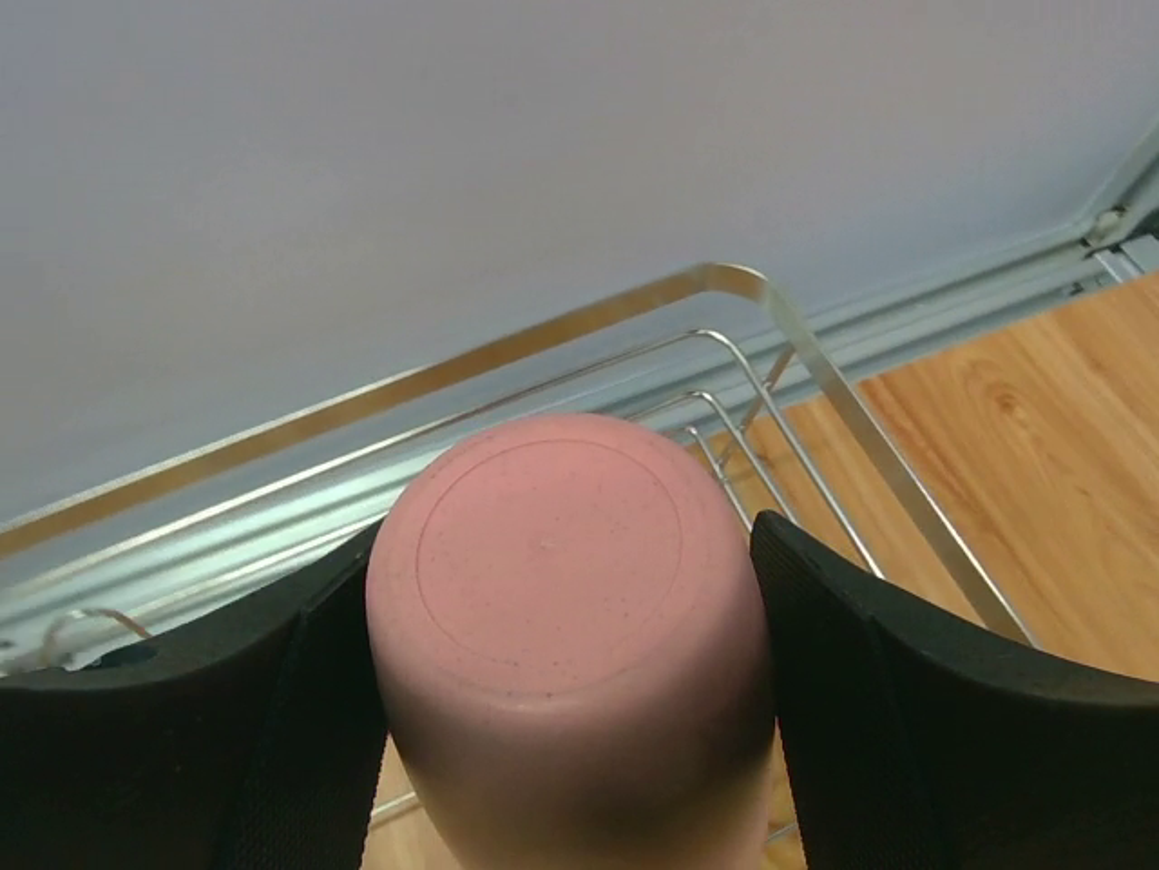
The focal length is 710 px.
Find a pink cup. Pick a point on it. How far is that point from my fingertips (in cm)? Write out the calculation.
Where the fingertips would meet: at (586, 537), depth ≈ 14.9 cm
Pink cup: at (569, 642), depth ≈ 9.3 cm
Forward = object depth − fingertip depth = 9.3 − 14.9 = -5.6 cm
Right of the fingertips ≈ -0.2 cm
Down from the fingertips ≈ 0.6 cm
Distance = √(forward² + right² + down²) = √((-5.6)² + (-0.2)² + 0.6²) = 5.6 cm
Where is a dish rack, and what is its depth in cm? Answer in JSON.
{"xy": [42, 635], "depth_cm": 29.7}
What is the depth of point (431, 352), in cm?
31.3
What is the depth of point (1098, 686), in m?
0.07
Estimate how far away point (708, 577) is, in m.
0.10
